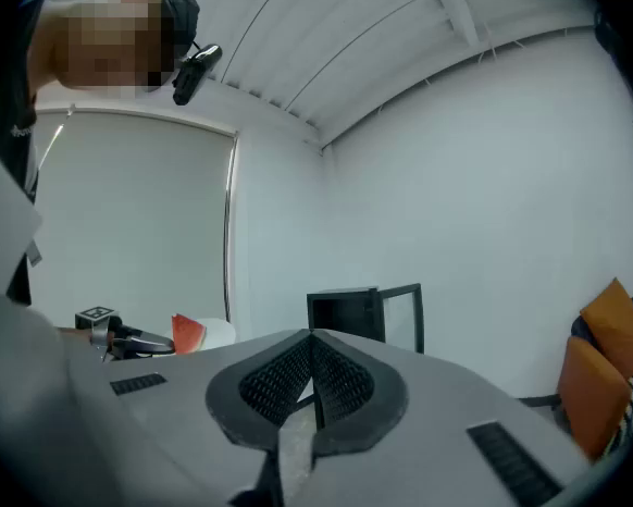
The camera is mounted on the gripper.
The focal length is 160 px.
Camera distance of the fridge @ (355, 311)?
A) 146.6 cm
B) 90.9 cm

B)

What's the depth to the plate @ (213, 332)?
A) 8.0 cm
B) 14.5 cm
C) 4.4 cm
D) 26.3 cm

D)

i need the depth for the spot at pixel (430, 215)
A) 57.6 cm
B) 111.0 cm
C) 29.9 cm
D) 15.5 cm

B)

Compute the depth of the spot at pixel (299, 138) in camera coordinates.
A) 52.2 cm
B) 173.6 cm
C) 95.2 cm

B)

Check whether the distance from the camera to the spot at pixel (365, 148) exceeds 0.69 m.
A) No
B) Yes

B)

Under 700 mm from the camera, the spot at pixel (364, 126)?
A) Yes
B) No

B)

